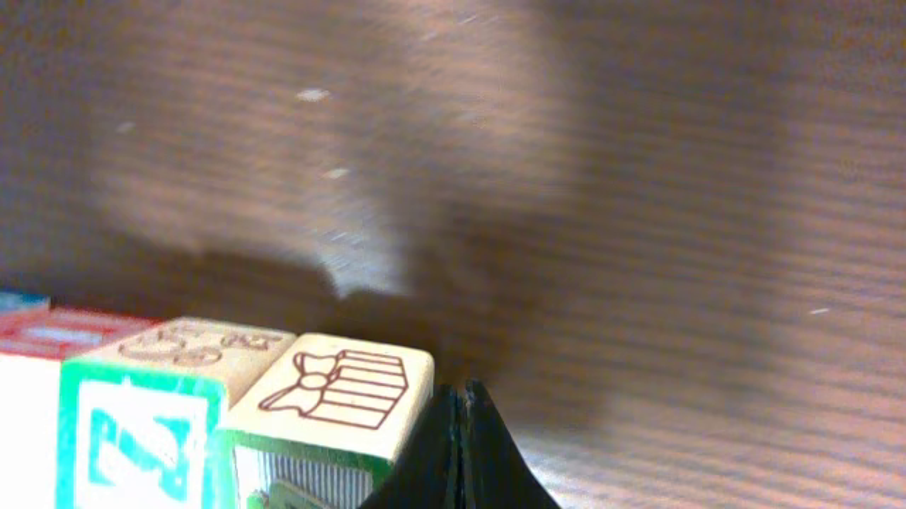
Operator: I need to center on the gift-picture block at (313, 433). Shift left or right? Answer in JSON.
Robot: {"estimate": "left"}
Operator: I need to center on the gift-print block at (46, 337). Shift left or right? Answer in JSON.
Robot: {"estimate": "left"}
